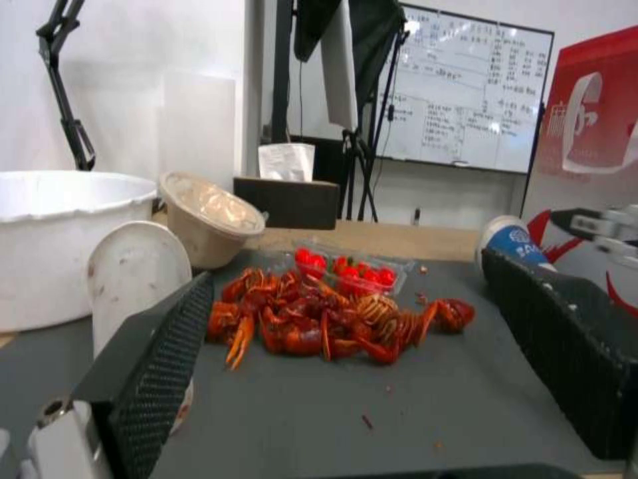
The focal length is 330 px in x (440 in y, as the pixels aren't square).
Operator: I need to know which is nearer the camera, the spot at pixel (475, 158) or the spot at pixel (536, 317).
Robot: The spot at pixel (536, 317).
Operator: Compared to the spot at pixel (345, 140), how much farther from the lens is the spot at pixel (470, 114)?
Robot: ~38.2 cm.
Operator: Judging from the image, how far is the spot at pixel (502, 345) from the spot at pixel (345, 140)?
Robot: ~198.5 cm.
